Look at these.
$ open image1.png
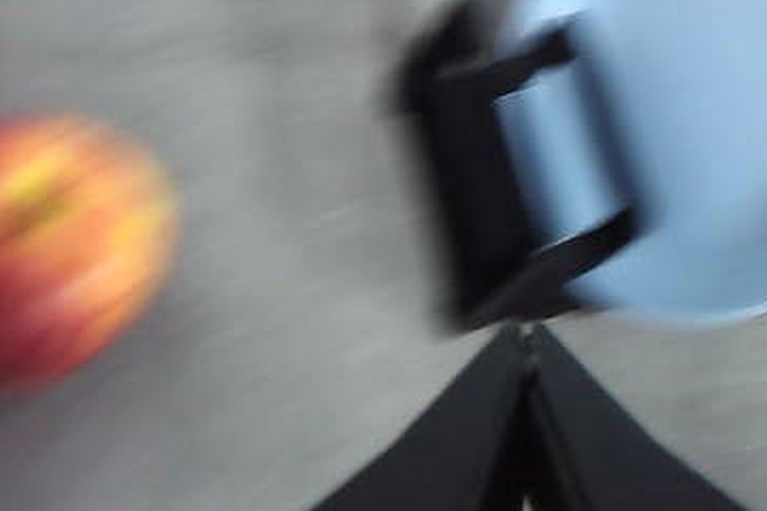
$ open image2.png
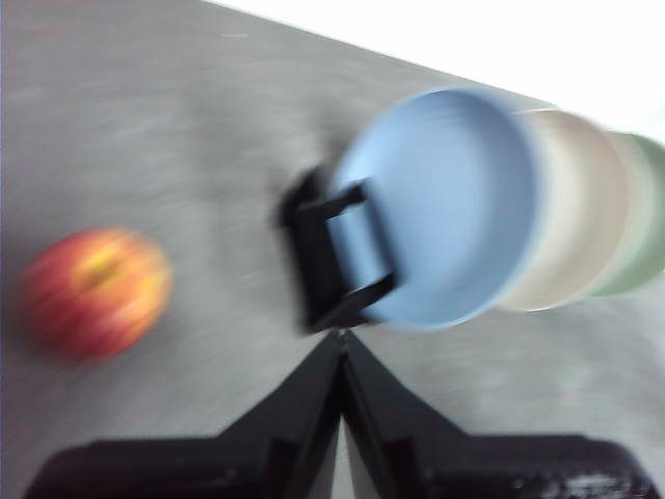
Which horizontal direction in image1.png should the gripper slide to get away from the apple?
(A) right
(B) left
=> A
